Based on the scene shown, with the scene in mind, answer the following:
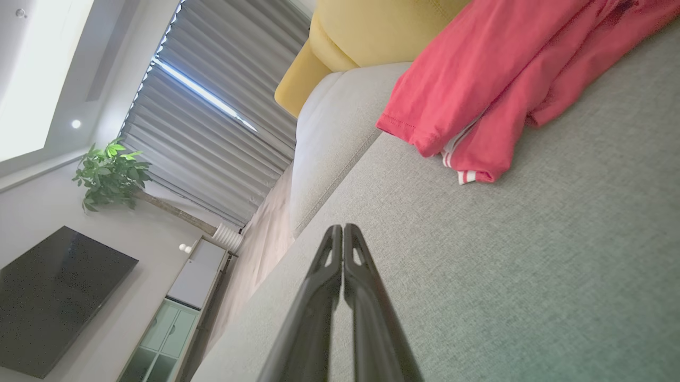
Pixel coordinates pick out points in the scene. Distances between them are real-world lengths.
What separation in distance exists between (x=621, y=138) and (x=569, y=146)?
2.4 centimetres

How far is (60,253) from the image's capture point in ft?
6.942

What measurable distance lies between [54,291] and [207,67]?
2730 mm

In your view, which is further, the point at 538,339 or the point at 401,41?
the point at 401,41

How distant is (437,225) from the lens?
20.3 centimetres

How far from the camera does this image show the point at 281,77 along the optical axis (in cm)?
326.0

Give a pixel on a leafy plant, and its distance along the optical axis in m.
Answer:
(108, 172), 2.676 m

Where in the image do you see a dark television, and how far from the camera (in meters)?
(52, 297), 1.860 meters

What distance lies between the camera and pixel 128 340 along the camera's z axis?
204.2 centimetres

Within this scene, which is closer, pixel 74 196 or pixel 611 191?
pixel 611 191

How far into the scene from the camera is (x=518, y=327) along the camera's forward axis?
0.130m

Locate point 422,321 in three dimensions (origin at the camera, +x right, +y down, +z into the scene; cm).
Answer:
(5.4, 7.3, 17.2)

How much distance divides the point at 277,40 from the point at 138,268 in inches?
115.55

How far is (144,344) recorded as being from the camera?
5.934ft

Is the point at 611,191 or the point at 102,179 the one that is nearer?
the point at 611,191

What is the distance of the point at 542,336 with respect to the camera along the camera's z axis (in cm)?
12.1

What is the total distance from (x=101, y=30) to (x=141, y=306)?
269.9cm

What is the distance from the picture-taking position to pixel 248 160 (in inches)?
145.96

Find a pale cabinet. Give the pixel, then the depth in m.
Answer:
(170, 329), 2.011 m

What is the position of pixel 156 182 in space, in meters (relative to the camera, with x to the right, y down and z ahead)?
(-2.624, -0.424, 3.692)
